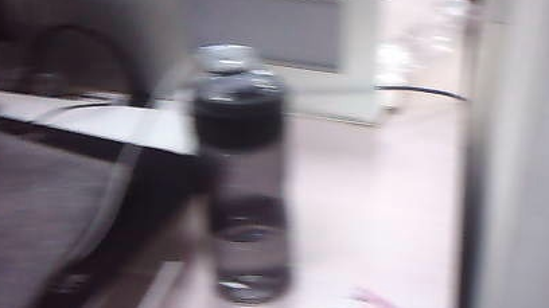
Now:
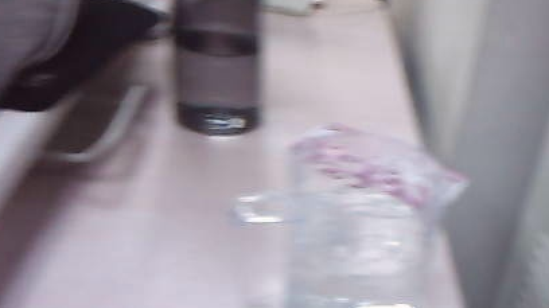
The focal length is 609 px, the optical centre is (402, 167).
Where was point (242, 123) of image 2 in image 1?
[270, 292]
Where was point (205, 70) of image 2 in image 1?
[232, 249]
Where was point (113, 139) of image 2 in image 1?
out of view
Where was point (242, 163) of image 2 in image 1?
out of view
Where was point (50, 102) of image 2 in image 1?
out of view
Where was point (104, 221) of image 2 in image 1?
out of view
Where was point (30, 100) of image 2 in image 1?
out of view
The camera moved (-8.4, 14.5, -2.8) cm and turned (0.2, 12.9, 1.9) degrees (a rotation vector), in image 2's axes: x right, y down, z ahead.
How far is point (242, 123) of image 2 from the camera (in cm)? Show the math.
Match in image 1: (270, 292)
Lens distortion: small
Without the rotation = (270, 292) rotated by (-0.2, -12.9, -1.9) degrees = (121, 311)
Disparity in y = 311 − 123 = 188 px
Pixels from centre = 311 − 167 = 144 px
Depth = (focal length × move down − pixels from centre × move ahead) / disparity = (609 × 14.5 − 144 × (-2.8)) / 188 = (8830.5 − (-403.2)) / 188 = 9233.7 / 188 = 49.1 cm
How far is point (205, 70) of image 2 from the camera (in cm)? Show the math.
Match in image 1: (232, 249)
Lens distortion: small
Without the rotation = (232, 249) rotated by (-0.2, -12.9, -1.9) degrees = (75, 268)
Disparity in y = 268 − 70 = 198 px
Pixels from centre = 268 − 167 = 101 px
Depth = (focal length × move down − pixels from centre × move ahead) / disparity = (609 × 14.5 − 101 × (-2.8)) / 198 = (8830.5 − (-282.8)) / 198 = 9113.3 / 198 = 46.0 cm
